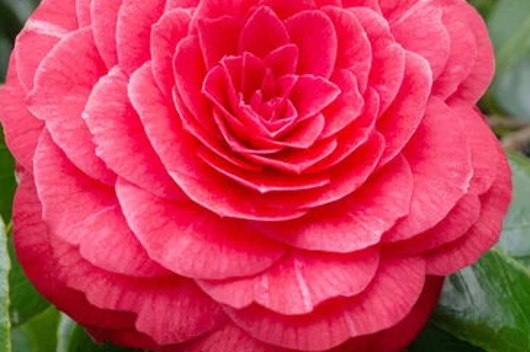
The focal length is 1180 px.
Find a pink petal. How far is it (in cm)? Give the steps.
Location: (341, 312)
Endpoints: (254, 336), (424, 282)
Size in the image = sqrt((424 - 254)^2 + (336 - 282)^2) = 178 px
Actual size: about 3.0 cm
Depth = focal length * actual size / size in the image = 1180 * 3.0 / 178 = 19.9 cm
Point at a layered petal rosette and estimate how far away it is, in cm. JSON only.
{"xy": [251, 146], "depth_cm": 21.7}
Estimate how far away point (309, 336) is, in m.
0.198
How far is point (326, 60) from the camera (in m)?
0.220
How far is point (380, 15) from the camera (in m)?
0.219
